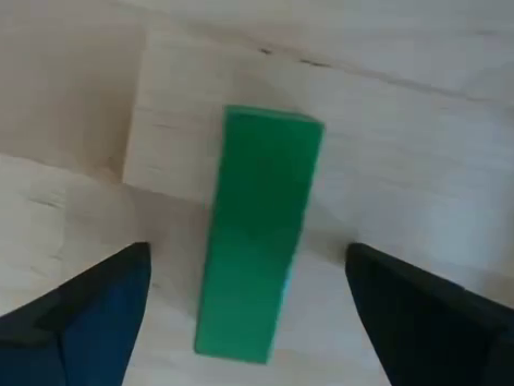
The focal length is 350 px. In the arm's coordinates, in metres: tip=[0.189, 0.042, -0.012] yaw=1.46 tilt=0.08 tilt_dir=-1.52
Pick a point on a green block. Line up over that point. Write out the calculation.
Green block: pixel (257, 228)
Where the gripper would land: (254, 252)
Offset right in the image ≈ -0.001 m
Offset up in the image ≈ 0.016 m
Image right, in the arm's axes = (cos(yaw), sin(yaw)) = (cos(1.46), sin(1.46)) = (0.111, 0.994)
Image up, in the arm's axes = (-sin(yaw), cos(yaw)) = (-0.994, 0.111)
Move = offset right × image right + offset up × image up = -0.001 × (0.111, 0.994) + 0.016 × (-0.994, 0.111) = (-0.016, 0.001) m
Target = tip + move = (0.189, 0.042) + (-0.016, 0.001) = (0.173, 0.043) m
Distance to move = √((-0.016)² + 0.001²) = 0.016 m
Lined up before the move (within 0.02 m)? 0.016 < 0.02, so yes
